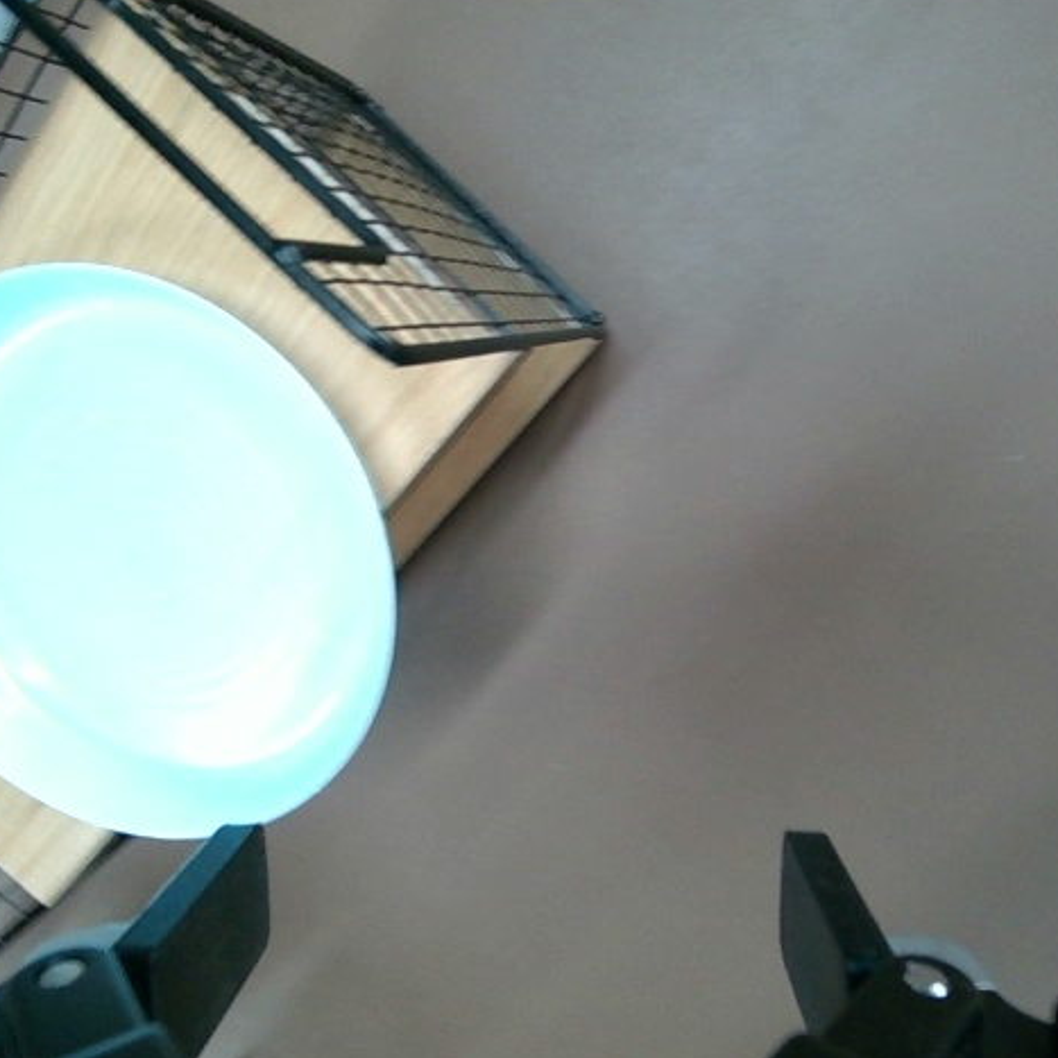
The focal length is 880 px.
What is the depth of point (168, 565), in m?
0.29
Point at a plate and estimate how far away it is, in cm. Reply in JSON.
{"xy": [128, 562], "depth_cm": 29.7}
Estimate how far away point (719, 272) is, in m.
0.39
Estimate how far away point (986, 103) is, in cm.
35.7
